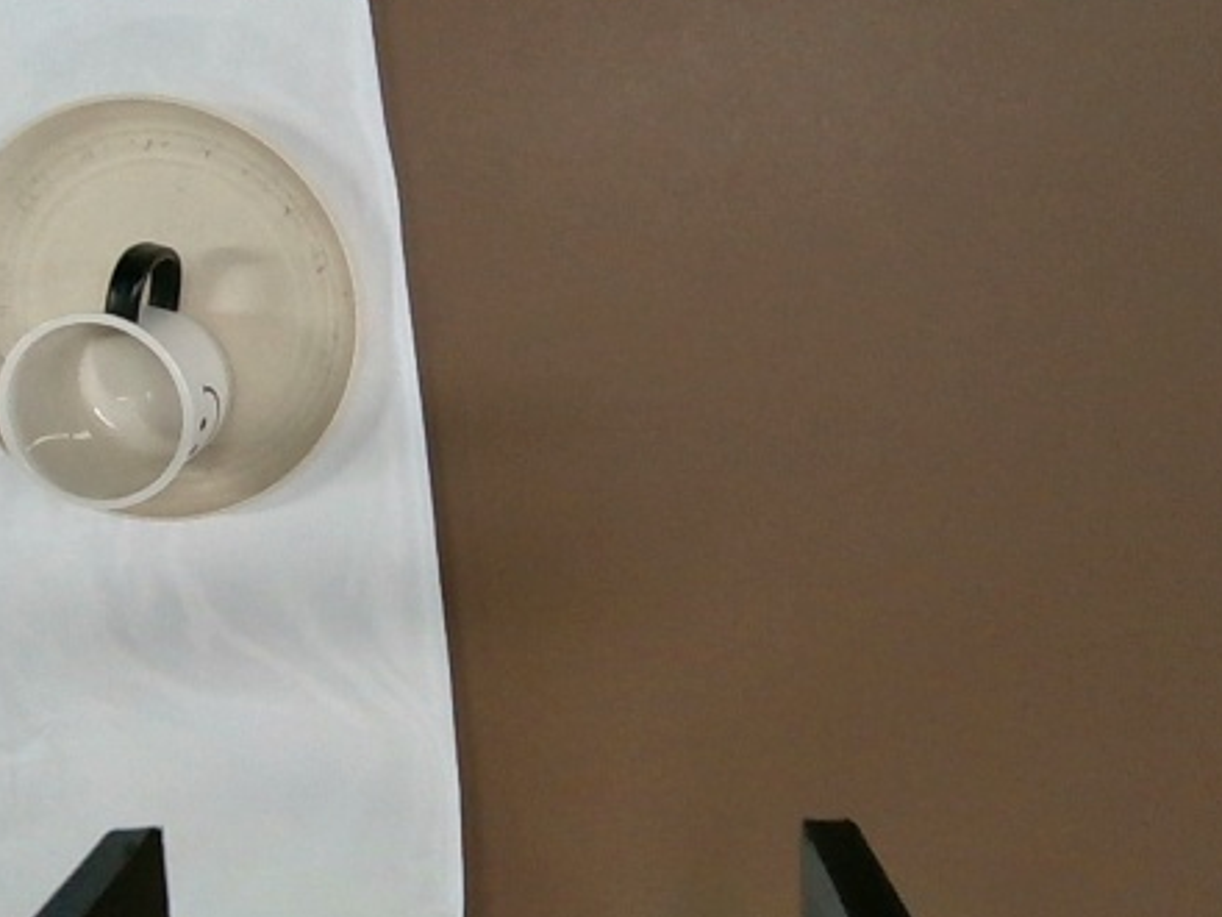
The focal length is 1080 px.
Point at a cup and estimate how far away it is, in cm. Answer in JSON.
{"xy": [109, 398], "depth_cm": 59.6}
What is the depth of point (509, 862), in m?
0.668
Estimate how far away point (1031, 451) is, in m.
0.608
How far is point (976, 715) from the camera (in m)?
0.643
